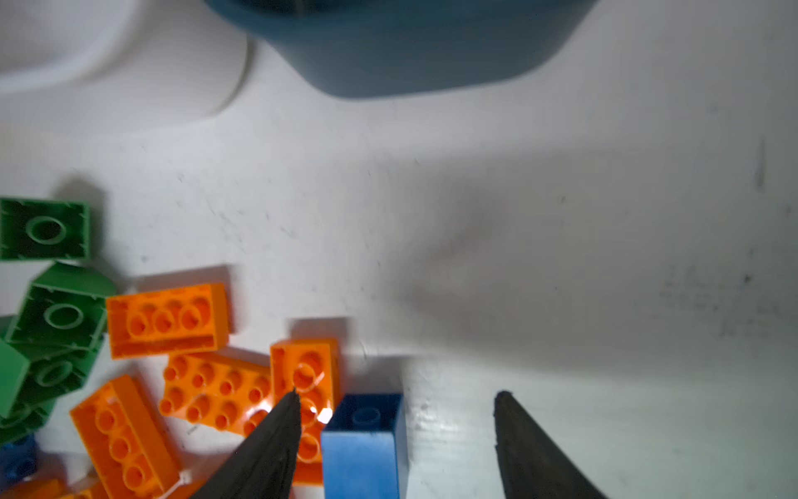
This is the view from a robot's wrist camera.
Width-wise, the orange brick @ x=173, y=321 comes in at 0.032 metres.
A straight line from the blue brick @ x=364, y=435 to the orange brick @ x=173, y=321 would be 0.118 metres long.
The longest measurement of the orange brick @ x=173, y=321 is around 0.067 metres.
